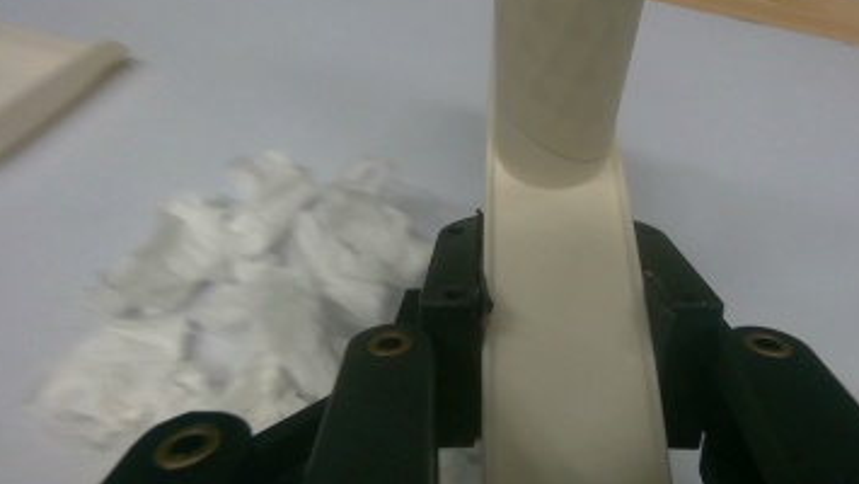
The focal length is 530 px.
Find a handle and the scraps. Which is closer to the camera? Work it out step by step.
Handle: pixel (569, 308), depth ≈ 8.4 cm
Scraps: pixel (238, 296), depth ≈ 18.2 cm
Comparison: 8.4 < 18.2
Answer: handle
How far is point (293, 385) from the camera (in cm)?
16.0
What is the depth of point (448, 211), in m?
0.208
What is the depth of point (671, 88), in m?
0.259
